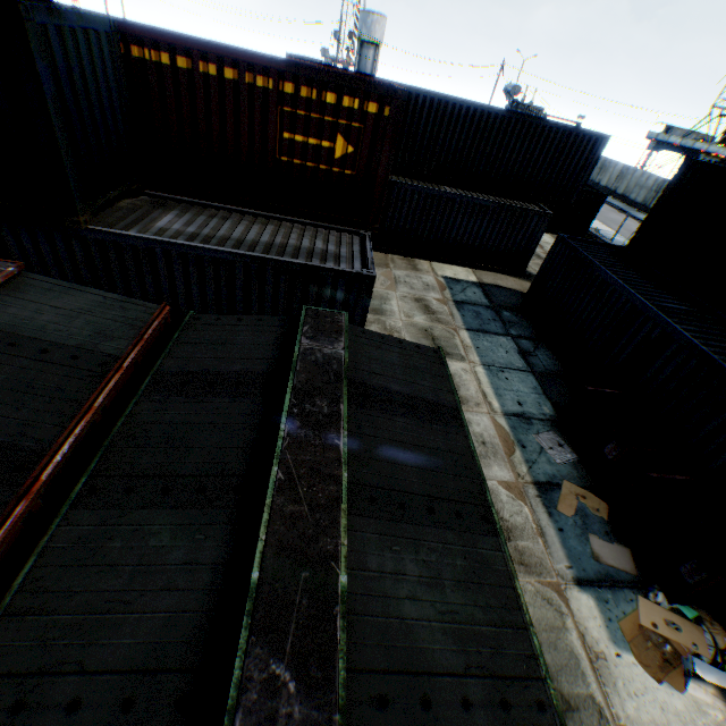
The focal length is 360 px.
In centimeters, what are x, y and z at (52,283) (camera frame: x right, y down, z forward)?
(-351, -90, 410)

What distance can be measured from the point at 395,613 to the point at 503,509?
19.1ft

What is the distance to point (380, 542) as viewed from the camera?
2557mm

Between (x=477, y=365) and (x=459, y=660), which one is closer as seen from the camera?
(x=459, y=660)

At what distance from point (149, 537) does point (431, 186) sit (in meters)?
16.4

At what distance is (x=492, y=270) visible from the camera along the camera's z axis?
56.3 ft

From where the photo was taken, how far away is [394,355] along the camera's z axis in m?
4.38

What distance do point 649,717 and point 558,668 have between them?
1.27m

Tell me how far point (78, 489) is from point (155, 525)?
0.70 meters

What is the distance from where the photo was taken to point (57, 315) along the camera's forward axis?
3.77 meters

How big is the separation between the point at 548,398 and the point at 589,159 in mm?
11899

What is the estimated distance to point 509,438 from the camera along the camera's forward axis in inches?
349

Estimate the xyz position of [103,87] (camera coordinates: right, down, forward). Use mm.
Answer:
(-4756, -5047, 6660)

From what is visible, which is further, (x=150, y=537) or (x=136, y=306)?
(x=136, y=306)

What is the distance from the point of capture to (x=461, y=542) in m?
2.78

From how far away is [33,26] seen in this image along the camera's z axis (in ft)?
16.5

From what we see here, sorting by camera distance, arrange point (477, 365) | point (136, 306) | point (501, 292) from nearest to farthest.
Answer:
1. point (136, 306)
2. point (477, 365)
3. point (501, 292)

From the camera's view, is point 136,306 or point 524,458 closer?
point 136,306

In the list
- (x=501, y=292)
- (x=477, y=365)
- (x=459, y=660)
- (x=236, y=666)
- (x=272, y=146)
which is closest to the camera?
(x=236, y=666)

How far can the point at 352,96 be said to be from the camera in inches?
301

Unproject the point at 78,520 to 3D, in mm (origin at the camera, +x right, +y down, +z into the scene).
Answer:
(-1900, 1051, 2428)

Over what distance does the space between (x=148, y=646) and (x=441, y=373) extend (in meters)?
3.55

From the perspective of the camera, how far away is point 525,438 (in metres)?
8.96
